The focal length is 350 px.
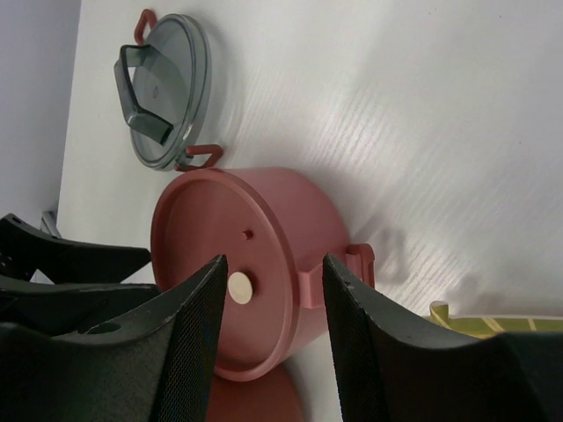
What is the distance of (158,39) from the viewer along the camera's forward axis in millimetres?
325

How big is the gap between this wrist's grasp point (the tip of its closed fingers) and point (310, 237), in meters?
0.06

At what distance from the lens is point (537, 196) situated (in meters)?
0.17

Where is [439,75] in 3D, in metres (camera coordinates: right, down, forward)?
(0.089, -0.078, 0.192)

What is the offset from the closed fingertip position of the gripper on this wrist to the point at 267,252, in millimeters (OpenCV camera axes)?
(-4, 3, 58)

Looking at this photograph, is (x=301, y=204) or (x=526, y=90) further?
(x=301, y=204)

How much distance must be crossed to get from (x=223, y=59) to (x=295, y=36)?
3.14 inches

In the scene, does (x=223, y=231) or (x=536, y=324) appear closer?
(x=536, y=324)

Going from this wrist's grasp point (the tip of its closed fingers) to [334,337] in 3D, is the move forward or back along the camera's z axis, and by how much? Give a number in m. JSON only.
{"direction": "back", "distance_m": 0.026}

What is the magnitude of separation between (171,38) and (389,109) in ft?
0.70

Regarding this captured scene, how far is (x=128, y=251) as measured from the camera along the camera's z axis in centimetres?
31.3

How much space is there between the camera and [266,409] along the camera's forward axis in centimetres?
25.5

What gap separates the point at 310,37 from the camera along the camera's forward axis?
24.1 centimetres

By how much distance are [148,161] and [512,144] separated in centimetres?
29.4

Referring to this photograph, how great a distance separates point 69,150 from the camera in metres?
0.55

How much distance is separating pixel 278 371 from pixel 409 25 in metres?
0.27

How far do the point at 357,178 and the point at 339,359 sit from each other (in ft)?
0.47

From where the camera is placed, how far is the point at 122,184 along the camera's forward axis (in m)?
0.45

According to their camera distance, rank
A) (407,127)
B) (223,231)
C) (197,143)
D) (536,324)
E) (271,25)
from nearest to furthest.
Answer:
(536,324), (407,127), (223,231), (271,25), (197,143)

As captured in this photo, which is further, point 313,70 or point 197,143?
point 197,143

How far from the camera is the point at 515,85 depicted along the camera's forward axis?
17.0cm

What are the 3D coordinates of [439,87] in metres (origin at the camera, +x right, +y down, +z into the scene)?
(0.089, -0.071, 0.192)

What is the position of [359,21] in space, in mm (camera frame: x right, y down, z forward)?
(49, -122, 217)

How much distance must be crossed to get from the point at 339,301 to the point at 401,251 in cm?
11.8

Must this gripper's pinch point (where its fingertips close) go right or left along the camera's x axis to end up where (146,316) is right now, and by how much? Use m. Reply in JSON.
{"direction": "left", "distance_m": 0.029}

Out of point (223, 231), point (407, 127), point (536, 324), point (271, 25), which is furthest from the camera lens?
point (271, 25)

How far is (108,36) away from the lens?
16.70 inches
